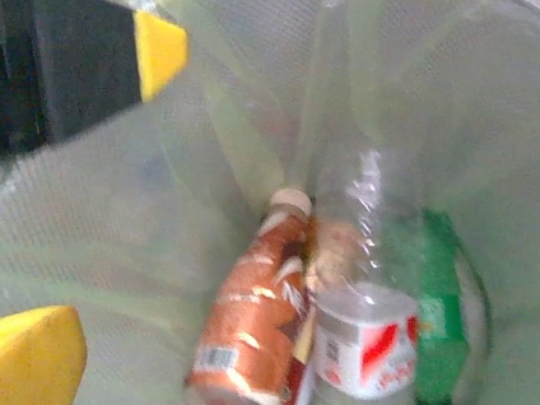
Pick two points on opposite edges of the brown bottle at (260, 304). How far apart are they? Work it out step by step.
Physical span: about 5.5 cm
Endpoints: (220, 291), (302, 319)
Apparent span = sqrt((302 - 220)^2 + (319 - 291)^2) = 87 px
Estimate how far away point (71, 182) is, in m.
0.218
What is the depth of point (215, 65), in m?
0.262
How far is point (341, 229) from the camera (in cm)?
32.3
